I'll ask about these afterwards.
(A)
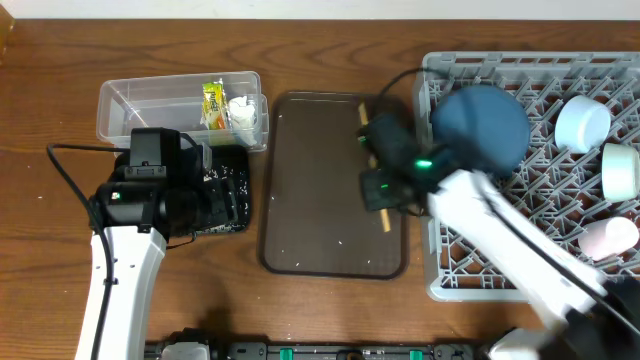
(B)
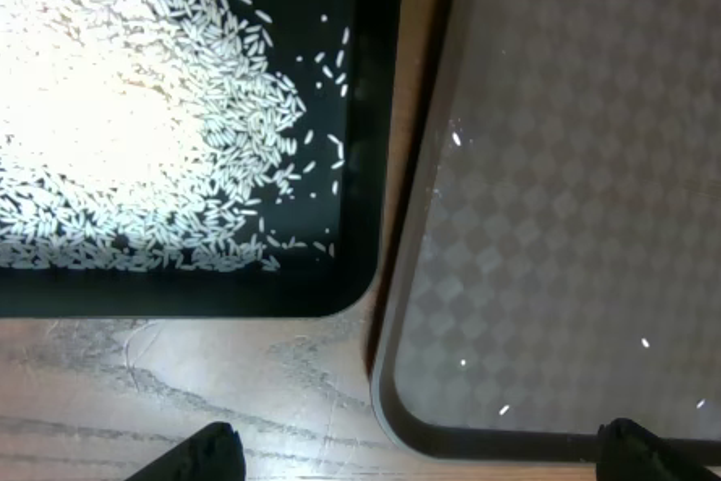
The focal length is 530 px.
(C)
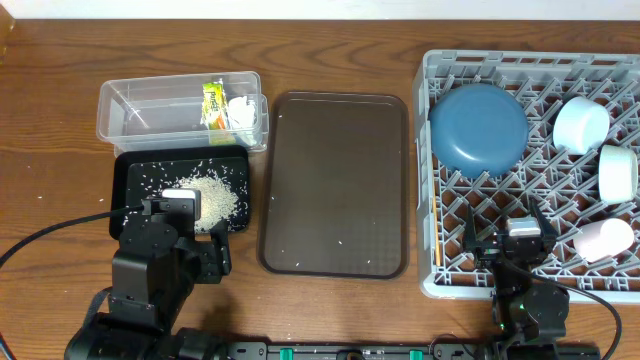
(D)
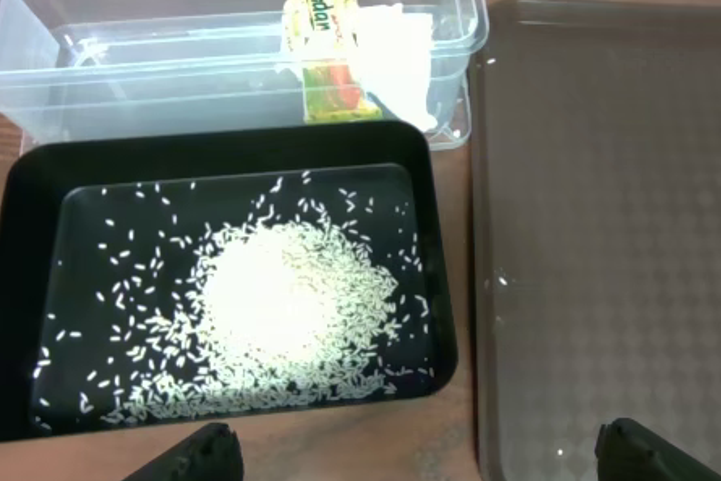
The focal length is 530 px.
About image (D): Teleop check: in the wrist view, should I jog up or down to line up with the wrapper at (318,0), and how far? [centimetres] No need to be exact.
up: 8 cm
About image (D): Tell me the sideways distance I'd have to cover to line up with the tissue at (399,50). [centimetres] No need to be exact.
left: 1 cm
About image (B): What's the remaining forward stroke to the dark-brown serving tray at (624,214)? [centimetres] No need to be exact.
roughly 20 cm
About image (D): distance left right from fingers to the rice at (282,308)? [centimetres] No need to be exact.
left: 9 cm
